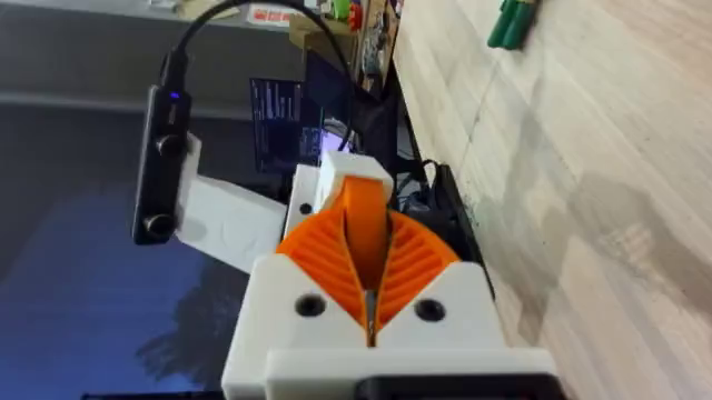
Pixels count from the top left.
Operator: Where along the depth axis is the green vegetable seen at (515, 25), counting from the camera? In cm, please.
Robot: roughly 34.6 cm
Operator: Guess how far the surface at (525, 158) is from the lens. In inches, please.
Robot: roughly 13.6 in
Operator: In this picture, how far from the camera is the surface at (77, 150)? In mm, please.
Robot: roughly 2351 mm
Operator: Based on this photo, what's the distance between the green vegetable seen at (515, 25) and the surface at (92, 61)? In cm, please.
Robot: roughly 273.5 cm
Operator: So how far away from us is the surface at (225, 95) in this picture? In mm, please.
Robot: roughly 2769 mm
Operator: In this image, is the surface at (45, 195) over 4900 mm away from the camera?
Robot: no
